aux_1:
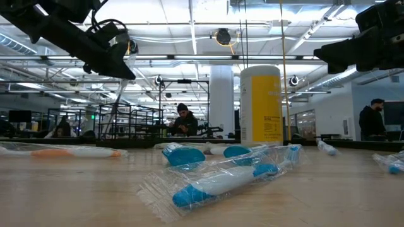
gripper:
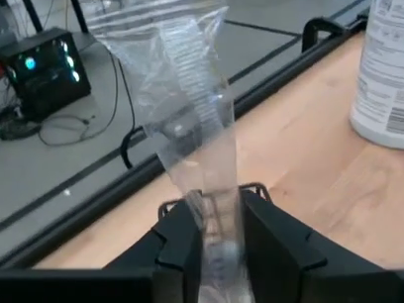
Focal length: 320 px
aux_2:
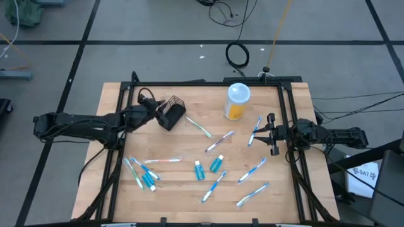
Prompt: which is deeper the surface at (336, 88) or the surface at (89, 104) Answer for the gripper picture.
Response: The surface at (89, 104).

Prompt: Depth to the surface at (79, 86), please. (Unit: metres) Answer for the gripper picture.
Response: About 2.32 m.

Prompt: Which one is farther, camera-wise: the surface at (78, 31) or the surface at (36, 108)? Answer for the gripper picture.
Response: The surface at (78, 31).

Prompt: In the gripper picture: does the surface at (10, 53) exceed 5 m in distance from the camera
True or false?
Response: False.

